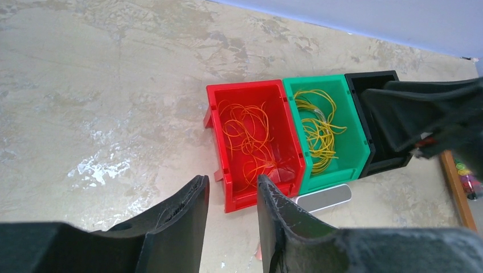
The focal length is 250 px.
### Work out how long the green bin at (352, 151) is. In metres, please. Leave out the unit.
0.184

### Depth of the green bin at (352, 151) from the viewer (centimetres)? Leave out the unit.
41.4

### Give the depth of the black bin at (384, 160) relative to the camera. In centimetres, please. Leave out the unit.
45.7

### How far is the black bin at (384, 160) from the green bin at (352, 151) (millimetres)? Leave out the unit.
92

